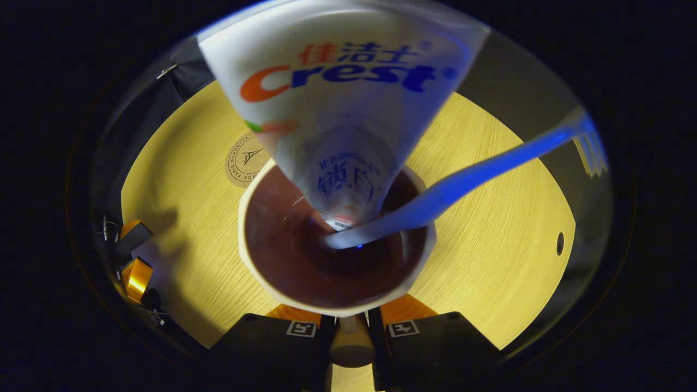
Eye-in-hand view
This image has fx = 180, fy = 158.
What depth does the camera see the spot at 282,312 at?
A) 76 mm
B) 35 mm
A
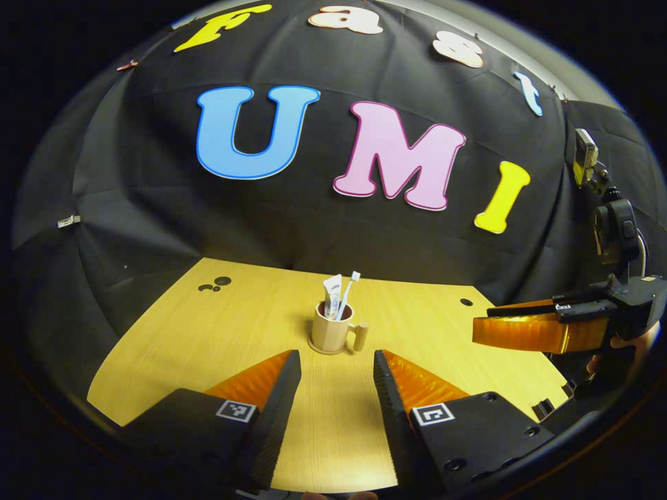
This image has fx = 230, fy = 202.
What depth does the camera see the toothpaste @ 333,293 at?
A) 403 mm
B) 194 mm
A
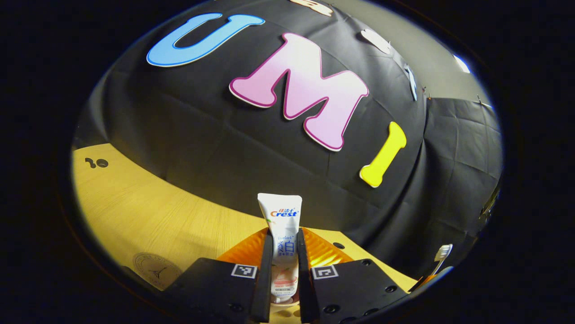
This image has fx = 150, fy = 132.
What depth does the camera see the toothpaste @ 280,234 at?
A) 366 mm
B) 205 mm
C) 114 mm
C
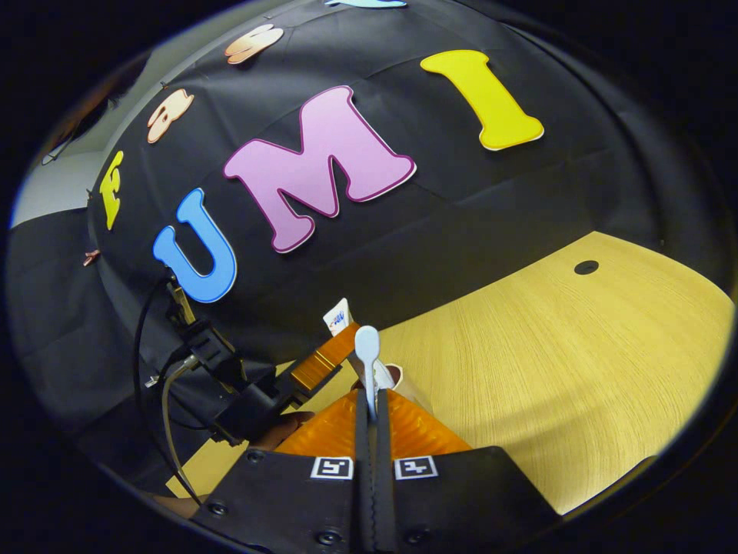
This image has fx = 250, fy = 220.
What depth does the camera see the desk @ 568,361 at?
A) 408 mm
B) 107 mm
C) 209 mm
C
